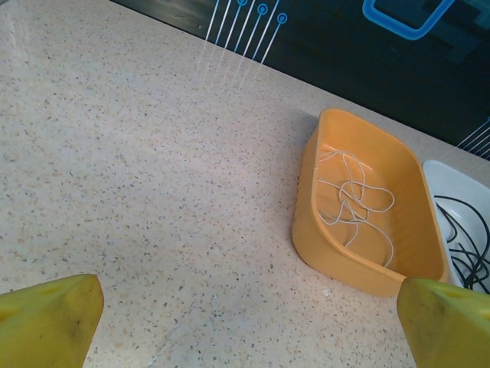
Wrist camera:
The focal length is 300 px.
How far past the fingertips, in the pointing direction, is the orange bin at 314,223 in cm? Estimated 16.4 cm.
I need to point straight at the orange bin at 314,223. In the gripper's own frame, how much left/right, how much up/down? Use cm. Shift 6.0 cm right and 8.6 cm down.
